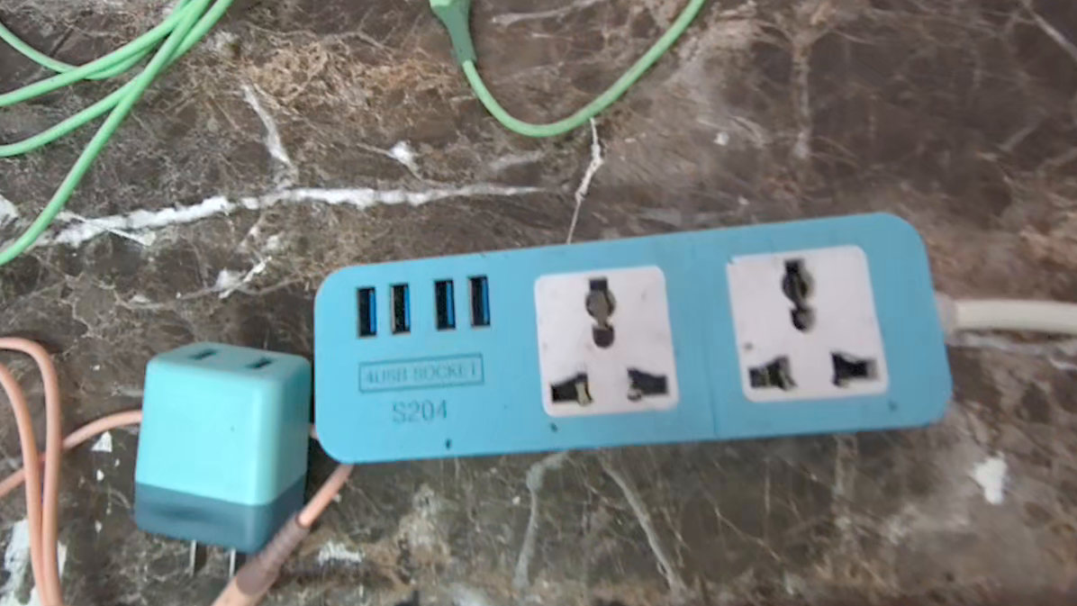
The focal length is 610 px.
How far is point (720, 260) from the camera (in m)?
0.16
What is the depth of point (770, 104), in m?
0.19
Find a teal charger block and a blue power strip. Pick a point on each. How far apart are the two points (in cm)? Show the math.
Teal charger block: at (220, 468), depth ≈ 16.3 cm
Blue power strip: at (766, 330), depth ≈ 15.1 cm
Difference across the image ≈ 14.7 cm
Depth difference = 16.3 − 15.1 = 1.2 cm
Total distance = √(difference across the image² + depth difference²) = √(14.7² + 1.2²) = 14.7 cm
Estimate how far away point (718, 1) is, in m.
0.20
